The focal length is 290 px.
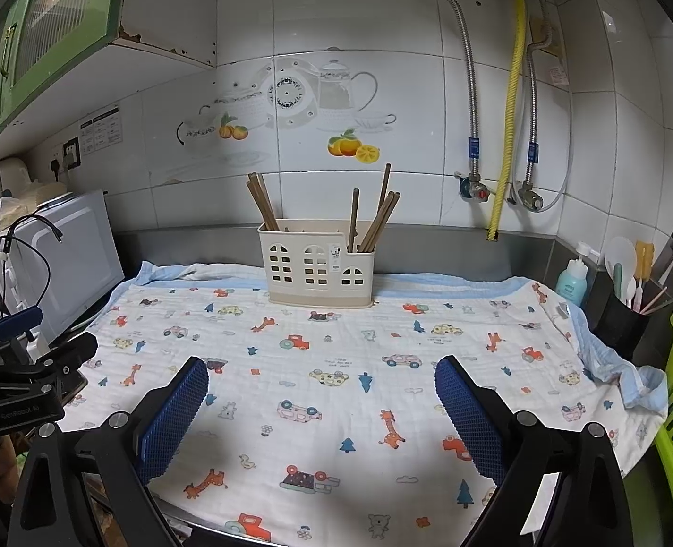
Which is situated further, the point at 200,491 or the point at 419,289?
the point at 419,289

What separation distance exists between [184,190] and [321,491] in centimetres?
63.3

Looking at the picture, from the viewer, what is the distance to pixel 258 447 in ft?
0.889

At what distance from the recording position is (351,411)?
320 mm

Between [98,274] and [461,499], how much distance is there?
0.777 metres

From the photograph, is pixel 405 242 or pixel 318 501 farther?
pixel 405 242

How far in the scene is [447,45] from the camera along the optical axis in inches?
16.15

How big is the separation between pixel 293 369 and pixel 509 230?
54.0 centimetres

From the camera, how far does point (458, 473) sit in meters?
0.232

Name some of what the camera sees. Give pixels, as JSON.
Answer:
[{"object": "wall tiles", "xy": [367, 13]}]

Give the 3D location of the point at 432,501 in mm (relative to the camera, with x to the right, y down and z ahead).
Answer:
(98, 220, 208)

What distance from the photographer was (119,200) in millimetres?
591

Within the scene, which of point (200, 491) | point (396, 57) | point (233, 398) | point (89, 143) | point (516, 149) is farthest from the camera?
point (89, 143)

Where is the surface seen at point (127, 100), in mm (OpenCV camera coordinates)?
(-495, -423, 471)

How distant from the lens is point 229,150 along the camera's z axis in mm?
538

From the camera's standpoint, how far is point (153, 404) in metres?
0.071

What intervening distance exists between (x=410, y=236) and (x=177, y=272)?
532 millimetres

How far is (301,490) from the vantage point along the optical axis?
0.226 m
